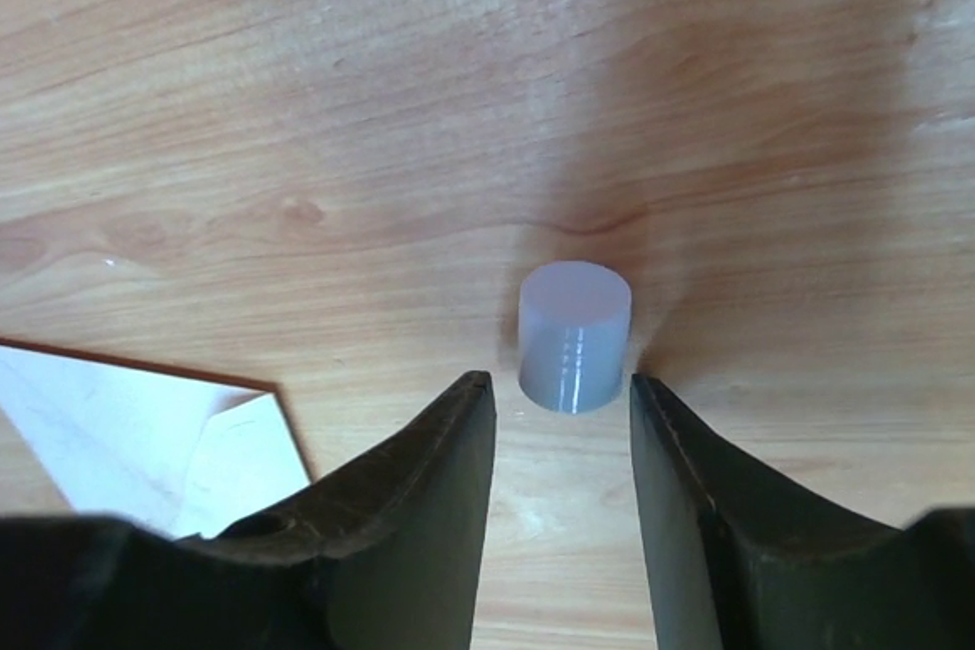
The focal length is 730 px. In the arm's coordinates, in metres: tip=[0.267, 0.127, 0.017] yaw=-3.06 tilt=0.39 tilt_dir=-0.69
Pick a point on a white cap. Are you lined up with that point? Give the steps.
White cap: at (575, 297)
Going straight down, the gripper lands at: (541, 389)
Gap right in the picture ~ 0.007 m
Gap up in the picture ~ 0.024 m
Picture right, in the arm's axes = (cos(yaw), sin(yaw)) = (cos(-3.06), sin(-3.06)) = (-0.997, -0.082)
Picture up, in the arm's axes = (-sin(yaw), cos(yaw)) = (0.082, -0.997)
Move = gap right * picture right + gap up * picture up = 0.007 * (-0.997, -0.082) + 0.024 * (0.082, -0.997) = (-0.005, -0.025) m
New position = tip + move = (0.267, 0.127) + (-0.005, -0.025) = (0.262, 0.102) m
Distance to move = sqrt((-0.005)**2 + (-0.025)**2) = 0.025 m
Lined up (within 0.02 m)? 0.025 >= 0.02, so no
